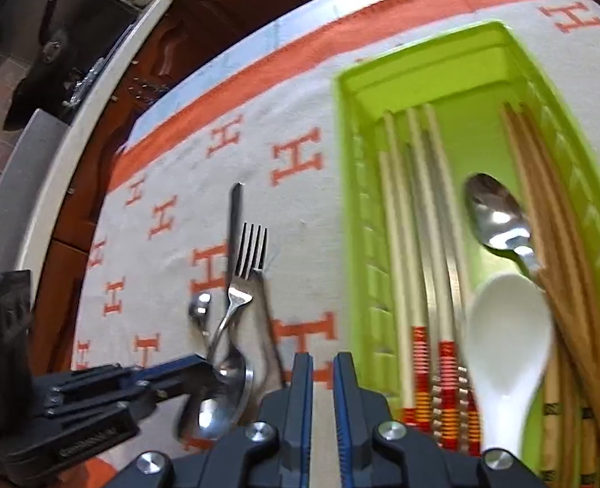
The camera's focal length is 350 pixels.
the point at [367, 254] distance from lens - 0.163 metres.
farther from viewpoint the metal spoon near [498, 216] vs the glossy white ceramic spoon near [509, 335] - The metal spoon.
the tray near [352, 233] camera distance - 0.157 metres.
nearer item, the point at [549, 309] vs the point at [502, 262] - The point at [549, 309].
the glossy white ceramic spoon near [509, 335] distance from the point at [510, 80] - 0.164 metres.
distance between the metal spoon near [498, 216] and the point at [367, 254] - 0.069 metres.
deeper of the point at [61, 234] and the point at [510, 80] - The point at [61, 234].
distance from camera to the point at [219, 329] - 0.244 metres.
